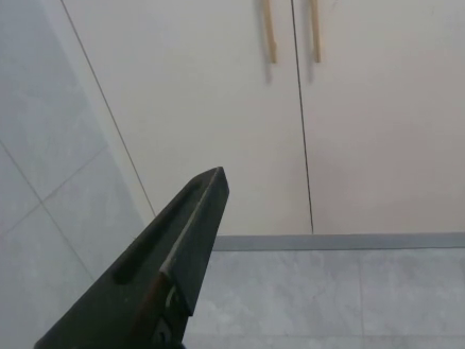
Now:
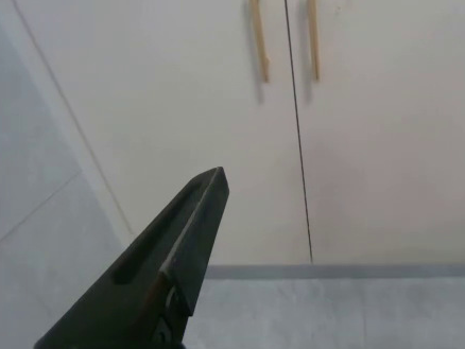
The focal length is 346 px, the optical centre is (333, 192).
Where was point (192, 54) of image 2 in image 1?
[210, 39]
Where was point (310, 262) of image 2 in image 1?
[311, 232]
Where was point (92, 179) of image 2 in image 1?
[117, 153]
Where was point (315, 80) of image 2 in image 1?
[317, 62]
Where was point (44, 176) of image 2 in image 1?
[78, 147]
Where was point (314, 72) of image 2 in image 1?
[316, 56]
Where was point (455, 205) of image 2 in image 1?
[441, 177]
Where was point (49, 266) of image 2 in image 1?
[82, 226]
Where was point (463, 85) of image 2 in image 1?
[445, 66]
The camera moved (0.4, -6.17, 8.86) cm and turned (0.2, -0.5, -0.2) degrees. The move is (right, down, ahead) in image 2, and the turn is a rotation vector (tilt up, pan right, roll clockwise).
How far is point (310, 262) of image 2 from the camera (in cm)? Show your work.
Match in image 1: (311, 232)
Lens distortion: small
Without the rotation = (311, 232) rotated by (-0.2, 0.5, 0.2) degrees = (314, 233)
Shift in y = 233 − 262 = -29 px
Pixels from centre = 233 − 192 = 41 px
Depth = (focal length × move down − pixels from centre × move ahead) ÷ shift = (346 × (-6.17) − 41 × 8.86) ÷ (-29) = (-2134.82 − 363.26) ÷ (-29) = -2498.08 ÷ (-29) = 86.1 cm
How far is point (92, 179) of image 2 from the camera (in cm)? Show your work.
Match in image 1: (117, 153)
Lens distortion: small
Without the rotation = (117, 153) rotated by (-0.2, 0.5, 0.2) degrees = (121, 154)
Shift in x = 121 − 92 = 29 px
Pixels from centre = 121 − 333 = -212 px
Depth = (focal length × move right − pixels from centre × move ahead) ÷ shift = (346 × 0.4 − (-212) × 8.86) ÷ 29 = (138.4 − (-1878.32)) ÷ 29 = 2016.72 ÷ 29 = 69.5 cm
